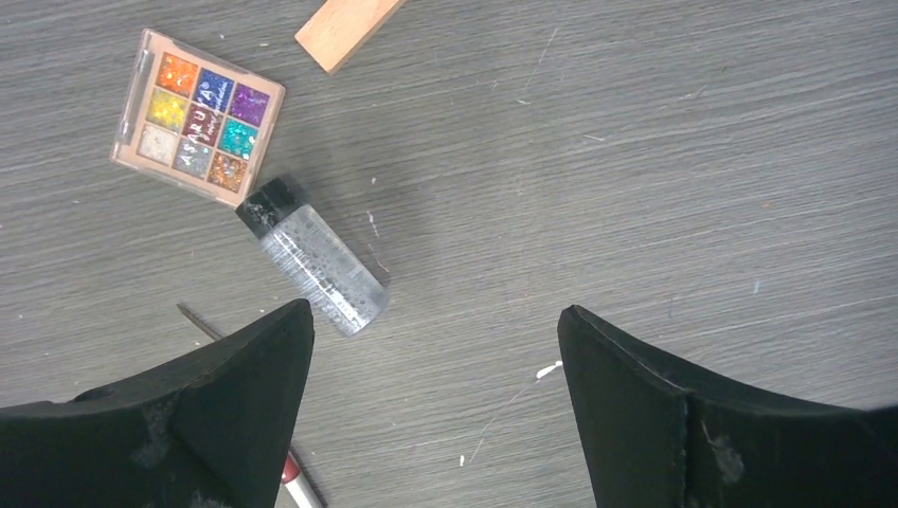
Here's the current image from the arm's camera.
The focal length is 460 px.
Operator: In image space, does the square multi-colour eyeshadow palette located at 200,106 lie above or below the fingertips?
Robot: above
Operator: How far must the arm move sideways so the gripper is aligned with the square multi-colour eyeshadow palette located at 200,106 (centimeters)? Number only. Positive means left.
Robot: 12.5
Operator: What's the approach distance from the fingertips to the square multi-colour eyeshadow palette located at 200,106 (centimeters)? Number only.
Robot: 13.6
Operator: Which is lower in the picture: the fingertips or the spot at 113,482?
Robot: the spot at 113,482
